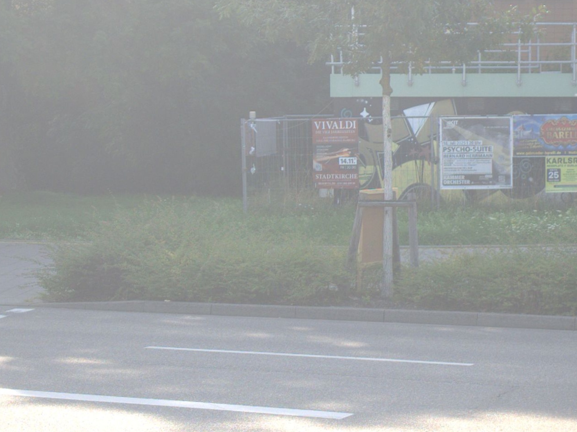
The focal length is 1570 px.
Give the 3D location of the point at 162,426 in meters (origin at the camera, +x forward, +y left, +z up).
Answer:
(9.66, 0.77, -1.28)

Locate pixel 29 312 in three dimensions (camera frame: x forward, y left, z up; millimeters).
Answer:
(17289, 2845, -1056)

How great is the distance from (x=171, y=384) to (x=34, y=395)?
3.62 feet

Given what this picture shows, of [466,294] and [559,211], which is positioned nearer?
[466,294]

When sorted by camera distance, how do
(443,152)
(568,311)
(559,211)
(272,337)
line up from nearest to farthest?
(272,337) < (568,311) < (559,211) < (443,152)

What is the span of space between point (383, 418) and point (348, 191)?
19591 millimetres

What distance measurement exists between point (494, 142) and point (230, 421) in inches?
668

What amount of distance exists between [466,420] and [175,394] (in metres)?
2.17

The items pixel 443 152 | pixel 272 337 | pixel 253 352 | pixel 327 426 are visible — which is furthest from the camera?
pixel 443 152

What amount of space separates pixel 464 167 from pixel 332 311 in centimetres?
1000

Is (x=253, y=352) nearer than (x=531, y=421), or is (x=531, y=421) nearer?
(x=531, y=421)

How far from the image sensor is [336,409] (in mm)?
10348

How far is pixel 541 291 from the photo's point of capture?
16194 mm

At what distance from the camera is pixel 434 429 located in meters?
9.59

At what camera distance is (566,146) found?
26.0 meters

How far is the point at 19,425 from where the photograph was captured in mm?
9689

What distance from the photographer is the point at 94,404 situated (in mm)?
10469

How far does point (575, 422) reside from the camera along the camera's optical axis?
9974 millimetres

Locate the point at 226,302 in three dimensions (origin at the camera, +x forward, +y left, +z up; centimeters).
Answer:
(1731, 69, -95)

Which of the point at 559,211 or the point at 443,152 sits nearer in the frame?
the point at 559,211

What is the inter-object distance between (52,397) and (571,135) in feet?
54.7

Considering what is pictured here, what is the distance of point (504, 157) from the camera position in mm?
26128

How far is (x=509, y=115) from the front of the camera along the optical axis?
26.0 metres
